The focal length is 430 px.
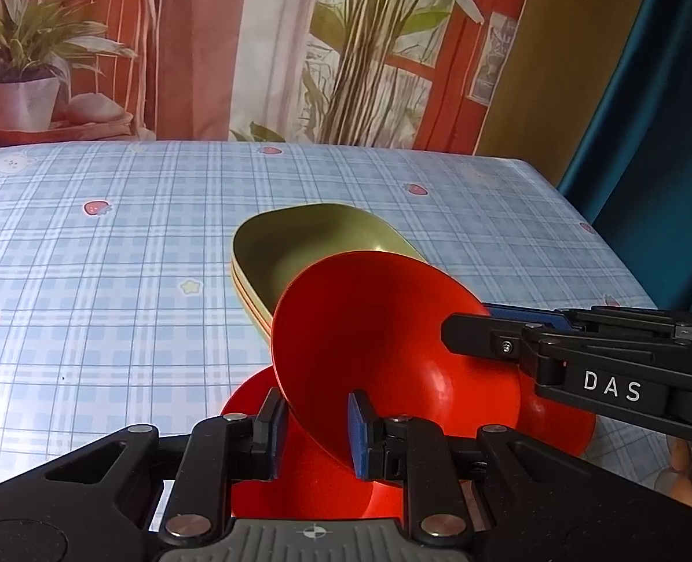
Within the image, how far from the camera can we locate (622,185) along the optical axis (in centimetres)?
59.4

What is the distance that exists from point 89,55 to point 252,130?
25.3cm

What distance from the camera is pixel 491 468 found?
8.0 cm

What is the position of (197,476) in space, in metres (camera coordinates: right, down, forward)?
(-0.027, 0.036, 0.071)

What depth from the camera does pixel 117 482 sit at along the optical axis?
65 millimetres

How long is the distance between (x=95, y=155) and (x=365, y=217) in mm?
311

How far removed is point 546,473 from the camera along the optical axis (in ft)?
0.257

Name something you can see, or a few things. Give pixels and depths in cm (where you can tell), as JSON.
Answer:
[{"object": "red plate", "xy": [312, 489]}, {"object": "red bowl", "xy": [382, 345], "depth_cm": 18.9}, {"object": "printed backdrop", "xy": [208, 21], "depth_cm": 44.9}, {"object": "blue checked cloth", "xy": [92, 264], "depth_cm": 29.4}]

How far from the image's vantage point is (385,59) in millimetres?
522

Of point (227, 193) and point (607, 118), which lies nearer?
point (227, 193)

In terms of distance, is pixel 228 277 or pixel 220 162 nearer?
pixel 228 277

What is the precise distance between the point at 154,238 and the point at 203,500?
1.001 ft

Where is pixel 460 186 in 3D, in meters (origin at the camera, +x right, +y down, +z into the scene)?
(0.139, -0.114, 0.508)

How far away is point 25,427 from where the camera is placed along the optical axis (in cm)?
19.0

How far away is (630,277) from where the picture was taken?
1.484ft

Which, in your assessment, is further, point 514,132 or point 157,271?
point 514,132

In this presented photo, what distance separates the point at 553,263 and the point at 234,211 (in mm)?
324

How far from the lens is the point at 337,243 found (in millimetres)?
339
